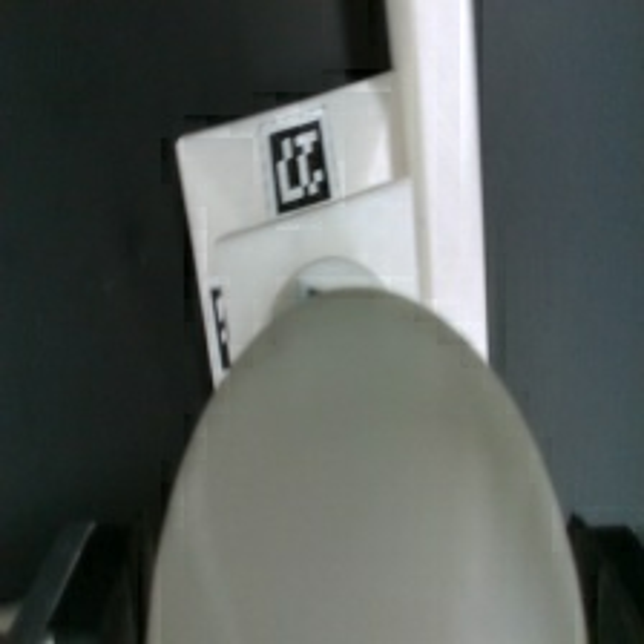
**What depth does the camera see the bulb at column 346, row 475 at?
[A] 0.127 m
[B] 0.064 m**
[B]

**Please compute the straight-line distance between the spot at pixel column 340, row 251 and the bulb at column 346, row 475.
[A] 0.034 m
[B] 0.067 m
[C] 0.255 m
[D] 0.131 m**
[B]

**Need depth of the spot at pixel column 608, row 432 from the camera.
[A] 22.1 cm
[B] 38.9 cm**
[A]

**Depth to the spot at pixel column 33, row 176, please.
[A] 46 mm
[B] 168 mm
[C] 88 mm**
[B]

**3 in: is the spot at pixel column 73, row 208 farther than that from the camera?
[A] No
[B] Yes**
[B]

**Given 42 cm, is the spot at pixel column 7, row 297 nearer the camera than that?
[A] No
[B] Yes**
[B]

